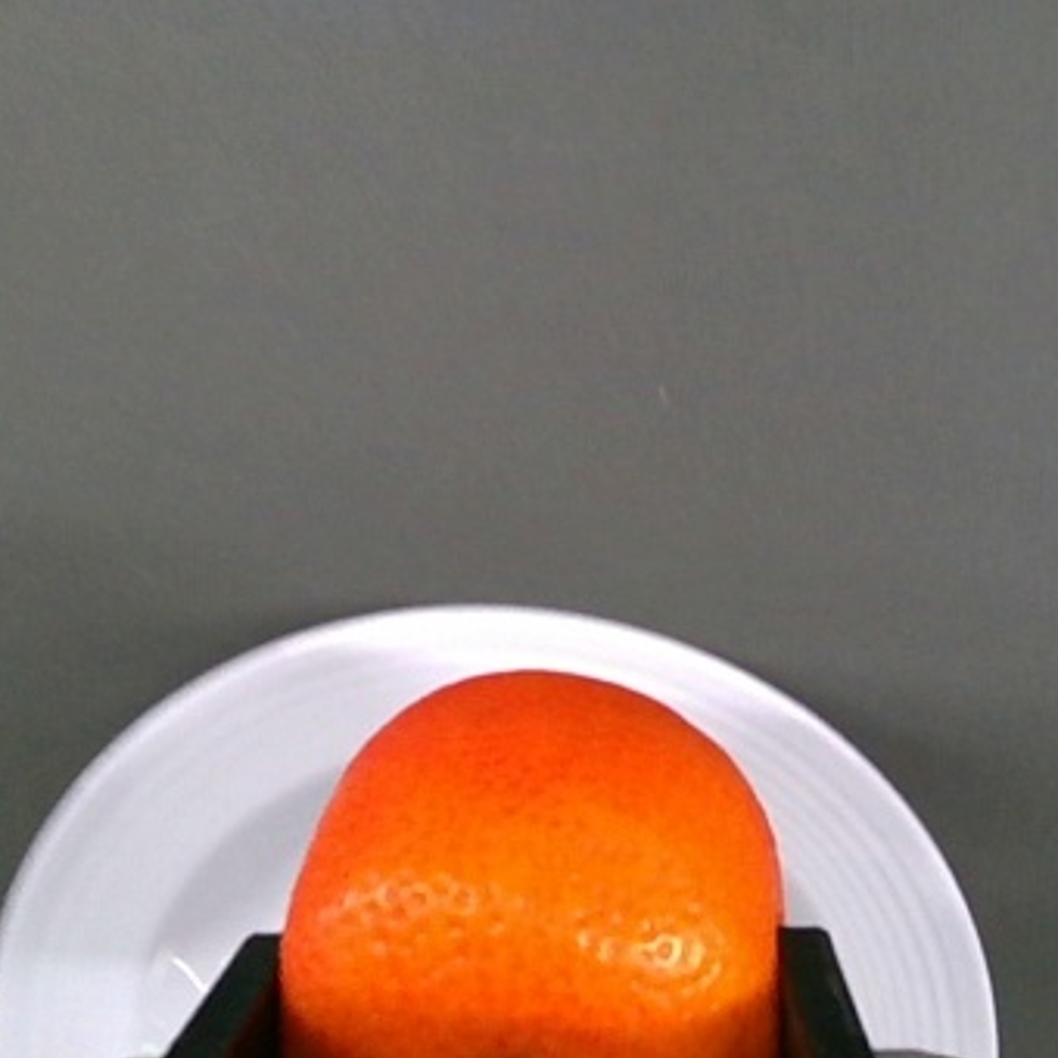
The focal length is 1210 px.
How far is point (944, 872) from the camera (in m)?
0.250
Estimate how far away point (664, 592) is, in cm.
27.4
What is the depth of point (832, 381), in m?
0.264
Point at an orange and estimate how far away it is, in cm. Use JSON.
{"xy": [533, 928], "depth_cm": 12.7}
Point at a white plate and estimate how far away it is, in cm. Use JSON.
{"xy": [166, 857], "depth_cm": 25.9}
